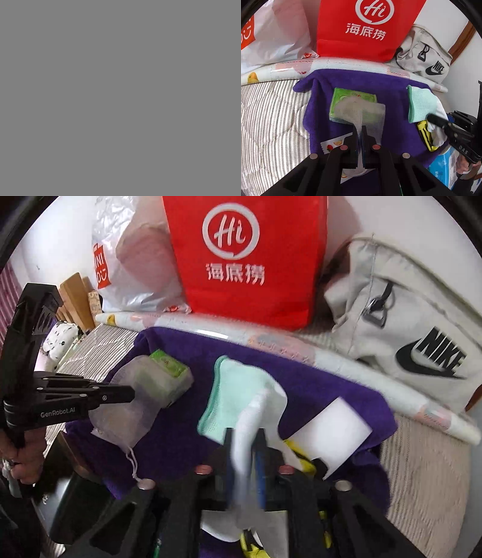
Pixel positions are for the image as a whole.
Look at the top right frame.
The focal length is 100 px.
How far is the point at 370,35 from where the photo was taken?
0.20 m

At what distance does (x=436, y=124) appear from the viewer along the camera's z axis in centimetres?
13.1

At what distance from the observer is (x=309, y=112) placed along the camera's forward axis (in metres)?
0.12

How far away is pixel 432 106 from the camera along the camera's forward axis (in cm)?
15.0

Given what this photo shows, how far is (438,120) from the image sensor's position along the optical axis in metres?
0.13

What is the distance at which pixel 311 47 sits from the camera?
0.20 meters

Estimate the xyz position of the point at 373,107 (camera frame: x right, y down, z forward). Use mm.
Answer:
(17, 14, 142)

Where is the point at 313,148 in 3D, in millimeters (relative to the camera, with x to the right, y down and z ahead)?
(-58, 61, 94)

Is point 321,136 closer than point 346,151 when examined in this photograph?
No

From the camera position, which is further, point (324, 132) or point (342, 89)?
point (342, 89)

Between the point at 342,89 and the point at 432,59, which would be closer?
the point at 342,89

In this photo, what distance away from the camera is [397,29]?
18.6cm

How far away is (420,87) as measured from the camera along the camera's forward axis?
24.8 centimetres

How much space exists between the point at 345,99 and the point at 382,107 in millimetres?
58

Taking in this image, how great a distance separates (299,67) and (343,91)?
100mm

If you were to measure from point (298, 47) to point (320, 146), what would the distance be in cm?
20.2

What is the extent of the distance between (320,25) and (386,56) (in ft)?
0.66
